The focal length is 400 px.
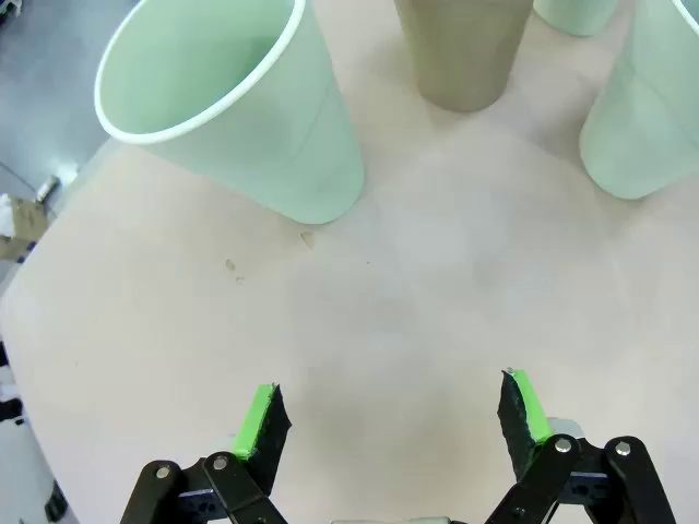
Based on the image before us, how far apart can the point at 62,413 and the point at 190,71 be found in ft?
1.112

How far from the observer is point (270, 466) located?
0.356ft

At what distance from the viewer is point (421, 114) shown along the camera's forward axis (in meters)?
0.257

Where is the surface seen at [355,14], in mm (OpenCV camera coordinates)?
(4, -208, 278)

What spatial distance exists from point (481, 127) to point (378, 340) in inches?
6.20

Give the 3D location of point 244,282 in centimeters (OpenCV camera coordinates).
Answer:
(-7.4, 0.9, 26.8)

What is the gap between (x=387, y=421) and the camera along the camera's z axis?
237 mm

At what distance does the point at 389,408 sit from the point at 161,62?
0.228m

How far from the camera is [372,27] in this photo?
10.77 inches

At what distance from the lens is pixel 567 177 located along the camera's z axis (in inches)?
9.09

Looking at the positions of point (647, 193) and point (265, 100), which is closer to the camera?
point (265, 100)

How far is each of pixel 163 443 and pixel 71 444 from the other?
0.426 ft

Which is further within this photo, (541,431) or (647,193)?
(647,193)

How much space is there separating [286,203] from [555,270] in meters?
0.167

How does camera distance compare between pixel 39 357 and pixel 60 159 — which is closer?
pixel 39 357

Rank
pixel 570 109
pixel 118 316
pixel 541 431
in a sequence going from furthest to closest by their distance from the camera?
1. pixel 118 316
2. pixel 570 109
3. pixel 541 431

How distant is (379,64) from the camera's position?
26.8 cm

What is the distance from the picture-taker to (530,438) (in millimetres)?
94

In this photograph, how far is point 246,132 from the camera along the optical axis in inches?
4.73

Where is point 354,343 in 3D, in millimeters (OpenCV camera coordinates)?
(2, 47, 247)

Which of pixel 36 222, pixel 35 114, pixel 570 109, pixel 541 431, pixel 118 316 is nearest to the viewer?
pixel 541 431

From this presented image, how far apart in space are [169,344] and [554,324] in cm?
26.9

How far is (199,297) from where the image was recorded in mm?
274
